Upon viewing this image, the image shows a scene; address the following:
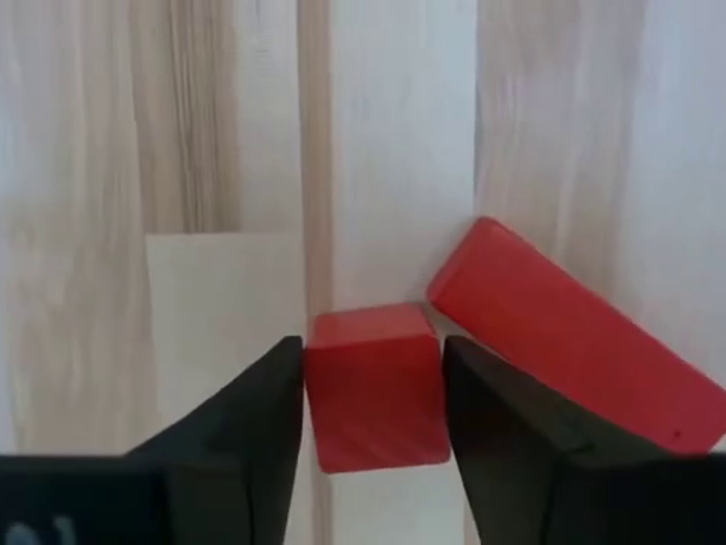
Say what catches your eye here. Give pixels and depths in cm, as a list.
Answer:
- longer flat red wooden block [584,356]: 11.5 cm
- small red wooden cube [374,385]: 10.0 cm

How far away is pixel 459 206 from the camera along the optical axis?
0.408ft

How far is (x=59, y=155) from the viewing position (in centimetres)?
12.2

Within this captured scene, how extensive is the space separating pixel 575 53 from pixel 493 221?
0.043 meters

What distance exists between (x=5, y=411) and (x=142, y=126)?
0.092 m

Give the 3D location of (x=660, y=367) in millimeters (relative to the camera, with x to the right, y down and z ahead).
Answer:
(67, 21, 116)

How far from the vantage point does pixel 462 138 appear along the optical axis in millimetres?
122

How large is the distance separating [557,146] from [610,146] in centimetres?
1.2

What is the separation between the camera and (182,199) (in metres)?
0.124

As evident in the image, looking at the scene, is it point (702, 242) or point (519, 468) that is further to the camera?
point (702, 242)

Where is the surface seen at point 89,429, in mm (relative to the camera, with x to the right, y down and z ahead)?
(-79, 45, 135)

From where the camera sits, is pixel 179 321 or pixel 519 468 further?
pixel 179 321

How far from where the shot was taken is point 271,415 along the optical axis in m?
0.069

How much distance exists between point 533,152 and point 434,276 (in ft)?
0.124

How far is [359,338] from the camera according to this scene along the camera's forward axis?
102mm

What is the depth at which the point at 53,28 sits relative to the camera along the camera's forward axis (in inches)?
4.58

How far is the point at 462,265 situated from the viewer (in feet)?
0.375
